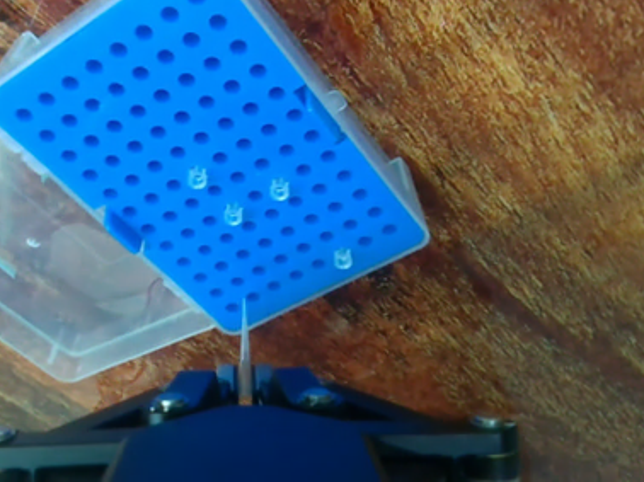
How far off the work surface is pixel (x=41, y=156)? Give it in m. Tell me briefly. Its height is 0.034 meters.
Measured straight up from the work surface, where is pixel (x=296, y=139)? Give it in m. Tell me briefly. Its height is 0.033 meters.
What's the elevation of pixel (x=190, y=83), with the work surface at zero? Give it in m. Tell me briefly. Its height is 0.033 meters.
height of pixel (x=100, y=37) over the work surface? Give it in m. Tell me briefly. It's 0.035 meters up.
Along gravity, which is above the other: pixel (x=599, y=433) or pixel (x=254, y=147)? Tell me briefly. It's pixel (x=254, y=147).
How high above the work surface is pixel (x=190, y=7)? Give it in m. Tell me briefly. It's 0.034 meters up.
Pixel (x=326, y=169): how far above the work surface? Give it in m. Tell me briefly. Its height is 0.033 meters.
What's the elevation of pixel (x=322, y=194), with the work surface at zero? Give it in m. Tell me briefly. It's 0.033 meters up.
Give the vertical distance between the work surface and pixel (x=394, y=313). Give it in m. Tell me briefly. It's 0.000 meters up.
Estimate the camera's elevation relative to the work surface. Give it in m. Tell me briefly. It's 0.217 meters up.
